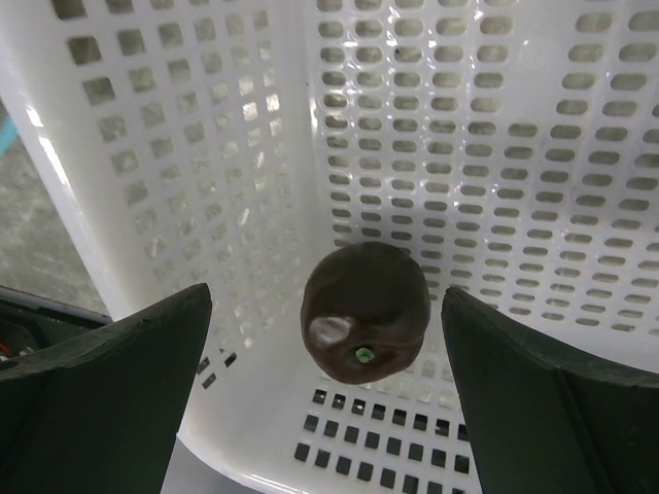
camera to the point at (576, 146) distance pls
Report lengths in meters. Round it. 0.16
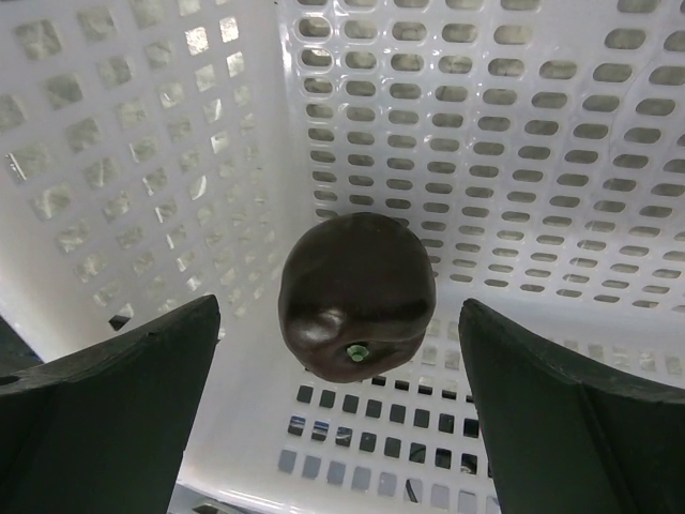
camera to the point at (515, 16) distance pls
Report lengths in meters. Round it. 0.12
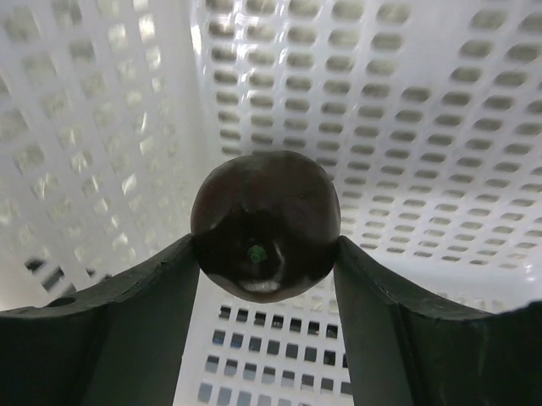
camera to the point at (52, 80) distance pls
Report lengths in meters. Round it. 0.09
